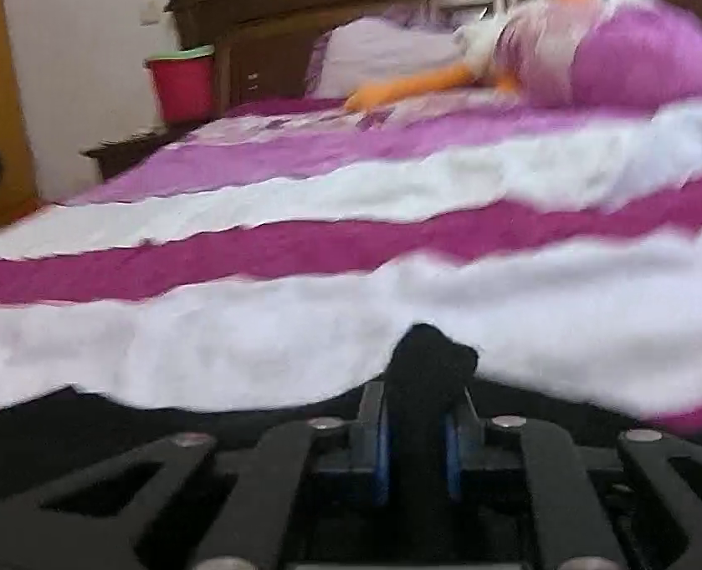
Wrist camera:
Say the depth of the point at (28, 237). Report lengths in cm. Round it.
96 centimeters, roughly.
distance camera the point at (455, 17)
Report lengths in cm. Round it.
It's 183 centimeters away.
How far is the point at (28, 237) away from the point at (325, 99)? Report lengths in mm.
1002 millimeters or so.
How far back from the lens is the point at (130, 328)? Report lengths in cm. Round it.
Roughly 46 centimeters from the viewpoint.
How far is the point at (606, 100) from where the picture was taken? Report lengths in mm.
About 893 millimeters.
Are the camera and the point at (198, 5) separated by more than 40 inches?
yes
